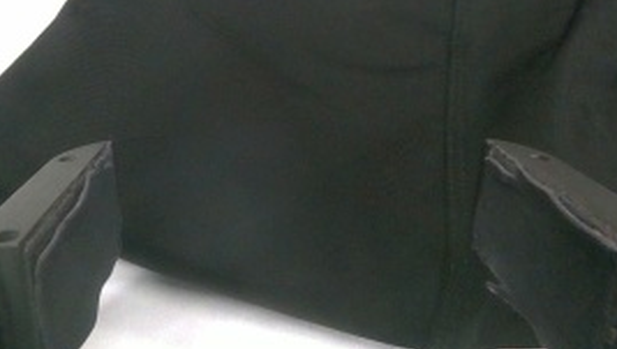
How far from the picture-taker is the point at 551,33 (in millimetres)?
199

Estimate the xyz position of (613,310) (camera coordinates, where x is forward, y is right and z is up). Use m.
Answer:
(0.071, 0.039, -0.017)

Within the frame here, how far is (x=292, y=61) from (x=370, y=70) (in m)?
0.028

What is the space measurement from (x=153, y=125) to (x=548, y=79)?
14.2cm

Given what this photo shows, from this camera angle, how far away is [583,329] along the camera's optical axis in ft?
0.247

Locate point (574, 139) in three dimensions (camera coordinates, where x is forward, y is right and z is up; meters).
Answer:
(0.185, 0.091, 0.012)

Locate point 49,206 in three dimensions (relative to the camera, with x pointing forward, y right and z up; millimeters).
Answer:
(69, -37, -5)

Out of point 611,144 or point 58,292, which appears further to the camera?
point 611,144

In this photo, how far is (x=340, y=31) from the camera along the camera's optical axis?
7.22 inches

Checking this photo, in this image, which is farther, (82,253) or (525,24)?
(525,24)

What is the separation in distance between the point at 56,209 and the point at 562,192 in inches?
2.95

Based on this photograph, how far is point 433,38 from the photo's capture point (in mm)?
188

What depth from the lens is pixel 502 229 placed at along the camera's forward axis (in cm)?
9.2

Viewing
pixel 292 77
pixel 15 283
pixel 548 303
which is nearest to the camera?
pixel 15 283

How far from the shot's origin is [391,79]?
0.596 ft

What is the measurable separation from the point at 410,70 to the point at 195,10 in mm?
80

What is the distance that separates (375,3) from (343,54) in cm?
2.6

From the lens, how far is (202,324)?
0.520ft

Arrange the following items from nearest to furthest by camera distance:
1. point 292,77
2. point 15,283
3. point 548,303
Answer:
point 15,283, point 548,303, point 292,77

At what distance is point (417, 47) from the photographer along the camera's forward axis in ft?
0.611

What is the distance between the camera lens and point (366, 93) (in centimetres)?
17.9

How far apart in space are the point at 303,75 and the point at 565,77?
95mm

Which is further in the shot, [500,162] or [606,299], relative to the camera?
[500,162]
